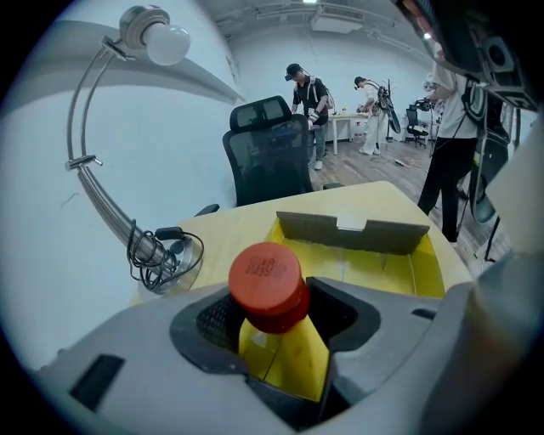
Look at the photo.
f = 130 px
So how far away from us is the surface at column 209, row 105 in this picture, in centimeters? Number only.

100.4

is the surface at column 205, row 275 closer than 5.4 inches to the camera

no

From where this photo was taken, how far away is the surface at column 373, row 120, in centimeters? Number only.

179.5

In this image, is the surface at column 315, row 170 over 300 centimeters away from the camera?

no

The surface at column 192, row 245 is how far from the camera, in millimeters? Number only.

213

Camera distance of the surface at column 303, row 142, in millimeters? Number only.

646

